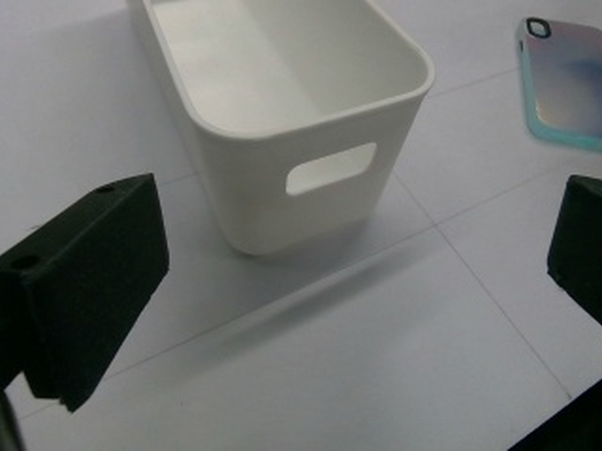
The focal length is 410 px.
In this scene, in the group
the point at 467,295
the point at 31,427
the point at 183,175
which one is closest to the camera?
the point at 31,427

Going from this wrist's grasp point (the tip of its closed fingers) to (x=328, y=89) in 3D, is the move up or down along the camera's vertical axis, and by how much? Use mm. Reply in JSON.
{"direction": "up", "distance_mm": 80}

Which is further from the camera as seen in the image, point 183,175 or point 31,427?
point 183,175

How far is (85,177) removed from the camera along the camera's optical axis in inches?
9.47

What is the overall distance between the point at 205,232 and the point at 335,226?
2.74 inches

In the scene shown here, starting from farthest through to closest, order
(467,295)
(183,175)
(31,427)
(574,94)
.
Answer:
(574,94), (183,175), (467,295), (31,427)

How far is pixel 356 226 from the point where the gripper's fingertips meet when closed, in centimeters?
12.3

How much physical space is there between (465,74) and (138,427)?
31.1 centimetres

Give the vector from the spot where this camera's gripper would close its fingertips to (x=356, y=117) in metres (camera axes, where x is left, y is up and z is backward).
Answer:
(-0.007, 0.034, -0.036)

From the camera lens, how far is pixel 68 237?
0.067 metres

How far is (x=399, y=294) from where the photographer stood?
0.678 feet

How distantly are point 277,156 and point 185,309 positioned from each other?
97 millimetres

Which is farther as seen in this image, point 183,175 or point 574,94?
point 574,94

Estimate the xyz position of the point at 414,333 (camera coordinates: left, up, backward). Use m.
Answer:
(-0.056, -0.053, -0.195)

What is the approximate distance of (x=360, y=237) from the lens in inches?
8.83

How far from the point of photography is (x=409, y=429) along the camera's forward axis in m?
0.172

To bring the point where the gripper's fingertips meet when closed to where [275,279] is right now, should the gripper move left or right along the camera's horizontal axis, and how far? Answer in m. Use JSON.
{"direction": "left", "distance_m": 0.025}

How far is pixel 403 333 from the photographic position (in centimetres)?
19.5

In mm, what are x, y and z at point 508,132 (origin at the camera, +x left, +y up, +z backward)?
(-146, 65, -275)

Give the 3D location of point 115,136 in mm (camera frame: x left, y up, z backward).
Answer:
(113, 55, -259)

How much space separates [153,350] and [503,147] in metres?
0.244

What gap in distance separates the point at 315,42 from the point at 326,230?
4.66 inches

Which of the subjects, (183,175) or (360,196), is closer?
(360,196)

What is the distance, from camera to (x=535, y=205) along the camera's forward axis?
0.790ft

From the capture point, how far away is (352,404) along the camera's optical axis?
0.177 m

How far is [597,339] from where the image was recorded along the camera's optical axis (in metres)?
0.196
